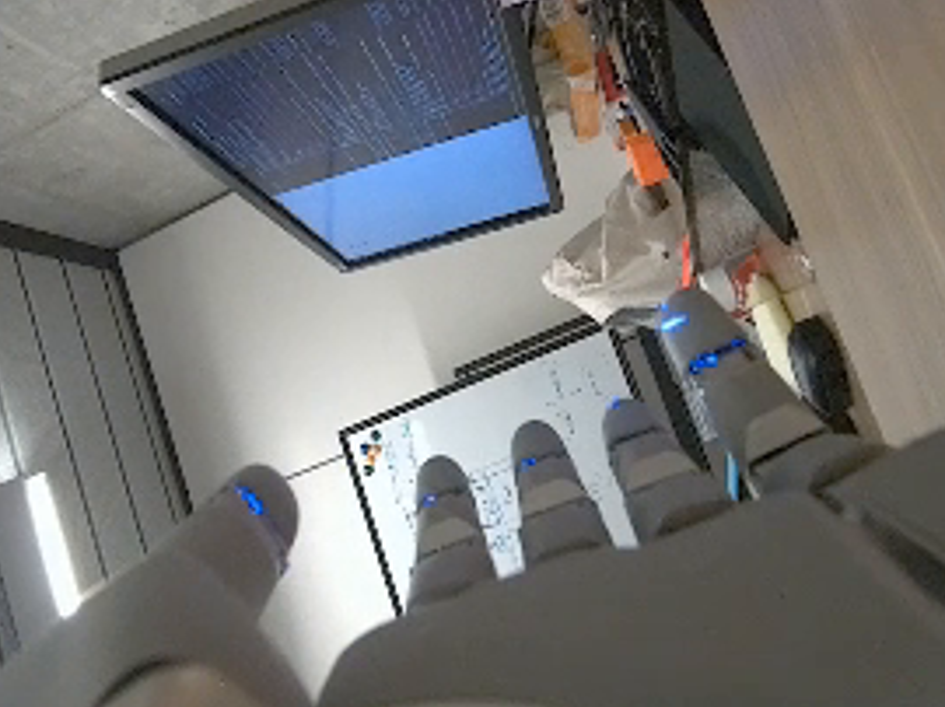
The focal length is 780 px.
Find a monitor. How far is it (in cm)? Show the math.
Location: (351, 96)
Opposite edges: (198, 155), (531, 60)
Span in the image = √((531 − 198)² + (155 − 60)²) = 346 px
Physical span ≈ 35.9 cm
Distance = focal length × physical span ÷ span in the image = 780 × 35.9 ÷ 346 = 80.9 cm
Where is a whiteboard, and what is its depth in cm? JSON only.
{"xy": [561, 386], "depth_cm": 196.8}
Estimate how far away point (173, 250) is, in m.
2.641
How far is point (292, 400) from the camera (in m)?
2.545
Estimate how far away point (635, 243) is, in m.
1.223
